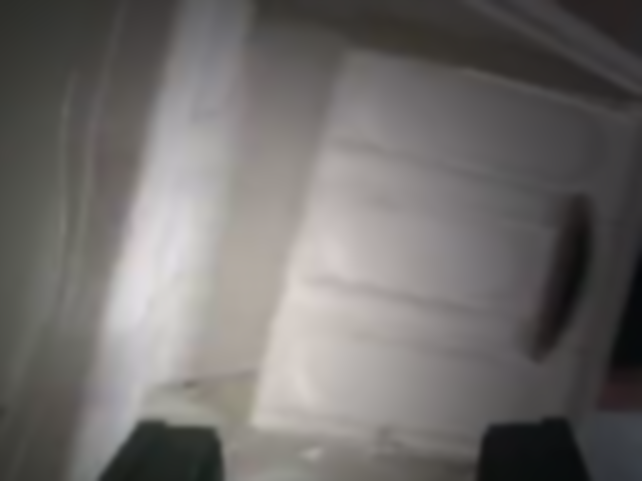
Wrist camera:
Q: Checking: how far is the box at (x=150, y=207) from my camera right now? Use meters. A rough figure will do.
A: 0.24 metres
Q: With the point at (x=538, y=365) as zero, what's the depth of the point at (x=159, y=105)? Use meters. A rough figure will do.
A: -0.34 metres
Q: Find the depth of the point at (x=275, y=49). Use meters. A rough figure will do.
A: 0.54 metres
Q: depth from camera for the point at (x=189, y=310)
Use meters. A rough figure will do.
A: 0.55 metres
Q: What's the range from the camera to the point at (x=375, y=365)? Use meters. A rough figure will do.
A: 0.58 metres
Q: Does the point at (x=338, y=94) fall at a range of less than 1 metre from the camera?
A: yes
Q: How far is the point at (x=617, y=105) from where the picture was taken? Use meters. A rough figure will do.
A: 0.54 metres
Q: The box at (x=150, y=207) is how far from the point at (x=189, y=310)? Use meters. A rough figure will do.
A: 0.31 metres
